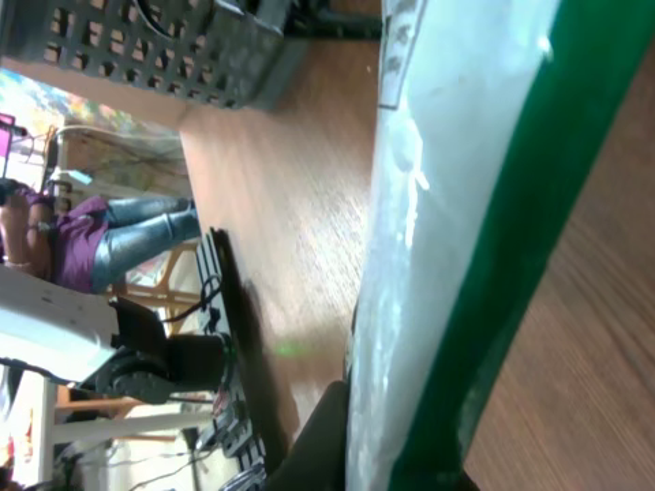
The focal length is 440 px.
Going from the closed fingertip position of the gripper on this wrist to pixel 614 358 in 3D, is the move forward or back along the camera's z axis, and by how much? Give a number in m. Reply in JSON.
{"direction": "forward", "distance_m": 0.132}

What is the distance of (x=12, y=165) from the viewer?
94.37 inches

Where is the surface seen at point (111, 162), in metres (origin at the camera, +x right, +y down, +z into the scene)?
(-1.156, -0.445, 2.483)

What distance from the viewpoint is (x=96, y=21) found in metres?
0.444

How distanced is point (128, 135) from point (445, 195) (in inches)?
115.97

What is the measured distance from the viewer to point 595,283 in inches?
9.49

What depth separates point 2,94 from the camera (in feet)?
7.936

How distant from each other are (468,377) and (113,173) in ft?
8.781

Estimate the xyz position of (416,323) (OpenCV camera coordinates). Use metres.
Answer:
(0.012, 0.010, 0.058)

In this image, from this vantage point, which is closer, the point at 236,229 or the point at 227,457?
the point at 227,457

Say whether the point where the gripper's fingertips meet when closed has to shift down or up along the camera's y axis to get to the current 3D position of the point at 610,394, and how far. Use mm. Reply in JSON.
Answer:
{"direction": "down", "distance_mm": 47}

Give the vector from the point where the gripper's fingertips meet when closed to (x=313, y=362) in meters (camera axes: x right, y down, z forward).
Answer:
(-0.021, 0.079, 0.342)

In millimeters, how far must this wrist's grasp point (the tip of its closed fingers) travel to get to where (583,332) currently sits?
203

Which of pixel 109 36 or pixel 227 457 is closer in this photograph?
pixel 109 36

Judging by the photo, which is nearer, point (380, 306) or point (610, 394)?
point (380, 306)

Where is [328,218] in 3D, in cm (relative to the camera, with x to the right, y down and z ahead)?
(0.2, -2.7, 45.4)

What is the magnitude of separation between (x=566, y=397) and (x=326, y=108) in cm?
37.0

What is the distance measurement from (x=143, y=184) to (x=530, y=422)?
2567 mm

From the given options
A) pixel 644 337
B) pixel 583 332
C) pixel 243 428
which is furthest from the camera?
pixel 243 428

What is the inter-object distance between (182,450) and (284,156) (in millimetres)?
2687

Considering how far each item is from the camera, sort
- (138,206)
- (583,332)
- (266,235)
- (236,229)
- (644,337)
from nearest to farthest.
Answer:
(644,337), (583,332), (266,235), (236,229), (138,206)

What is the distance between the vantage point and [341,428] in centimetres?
7.2

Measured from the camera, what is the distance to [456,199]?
2.14 inches

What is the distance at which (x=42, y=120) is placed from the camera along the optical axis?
2.470 meters

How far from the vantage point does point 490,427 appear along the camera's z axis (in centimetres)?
27.7

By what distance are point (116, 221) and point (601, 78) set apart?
194.8cm

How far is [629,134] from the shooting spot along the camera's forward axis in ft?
0.785
